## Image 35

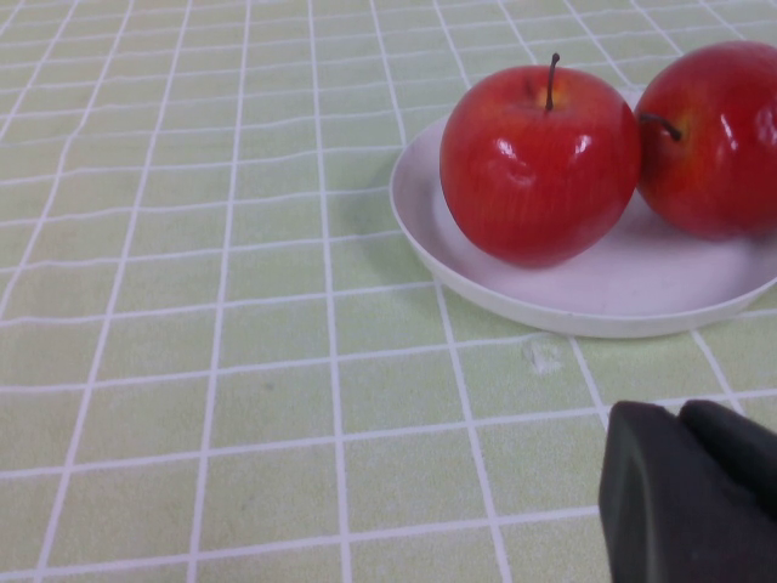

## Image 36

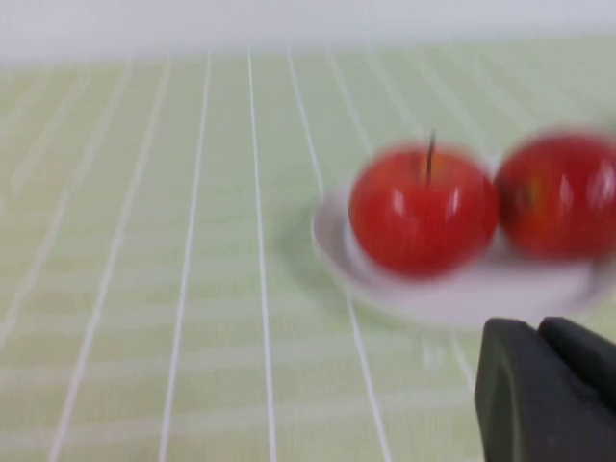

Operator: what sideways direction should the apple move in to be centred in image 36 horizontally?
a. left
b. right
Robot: a
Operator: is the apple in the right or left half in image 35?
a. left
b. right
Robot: b
